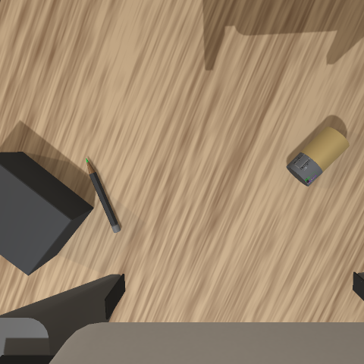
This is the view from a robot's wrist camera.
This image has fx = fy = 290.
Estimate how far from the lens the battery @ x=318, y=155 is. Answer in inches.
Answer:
The camera is 11.7 inches from the battery @ x=318, y=155.
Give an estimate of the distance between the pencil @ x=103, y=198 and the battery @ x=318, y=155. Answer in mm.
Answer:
About 245 millimetres.
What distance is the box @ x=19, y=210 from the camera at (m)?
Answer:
0.299 metres from the camera.
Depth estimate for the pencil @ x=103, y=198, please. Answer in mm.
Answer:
Looks like 345 millimetres.
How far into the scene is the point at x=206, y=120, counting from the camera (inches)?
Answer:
Looks like 13.1 inches.
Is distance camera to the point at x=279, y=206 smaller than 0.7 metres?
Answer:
Yes.
